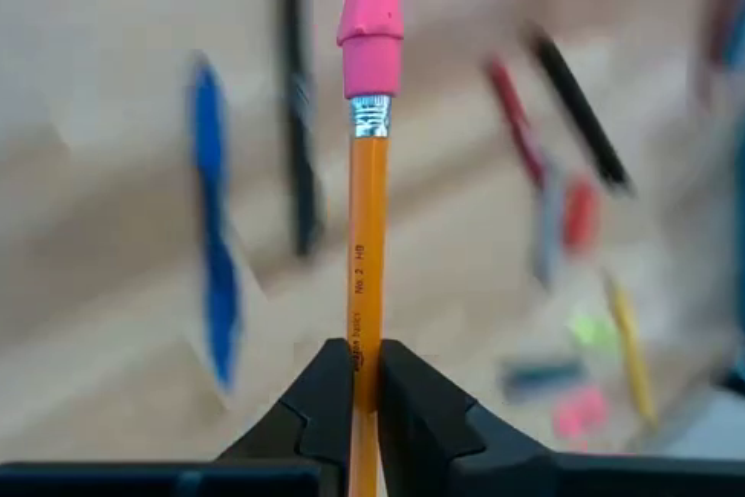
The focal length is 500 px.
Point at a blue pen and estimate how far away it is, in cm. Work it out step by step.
Location: (207, 97)
Edge pixels: (204, 58), (228, 391)
Span in the image = √((228 − 204)² + (391 − 58)²) = 334 px
Physical span ≈ 14.7 cm
Depth = focal length × physical span / span in the image = 500 × 14.7 / 334 = 22.0 cm
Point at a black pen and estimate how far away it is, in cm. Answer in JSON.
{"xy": [306, 219], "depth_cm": 23.7}
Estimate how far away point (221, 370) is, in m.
0.23
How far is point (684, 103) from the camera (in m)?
0.37
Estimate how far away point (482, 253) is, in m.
0.30
